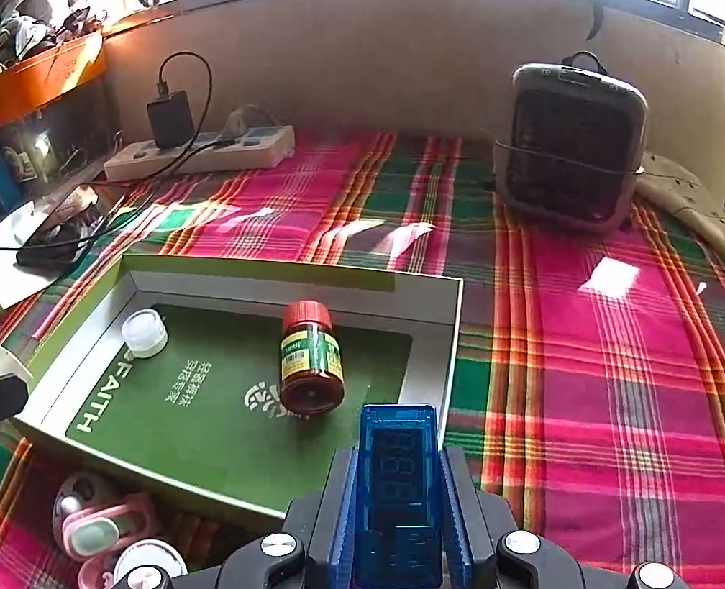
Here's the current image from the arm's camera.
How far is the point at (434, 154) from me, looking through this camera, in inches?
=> 18.8
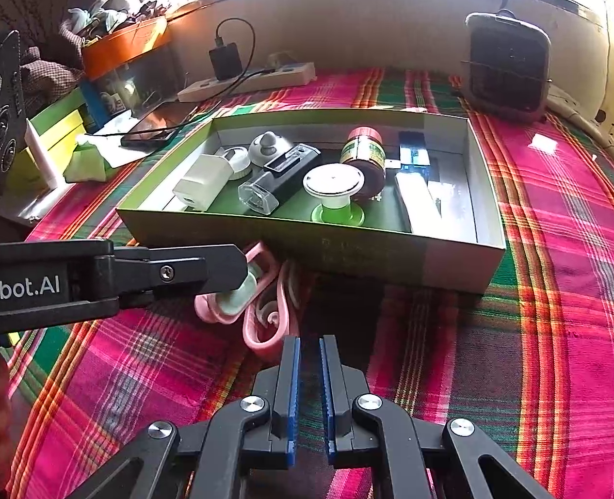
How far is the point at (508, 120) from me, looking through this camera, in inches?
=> 11.2
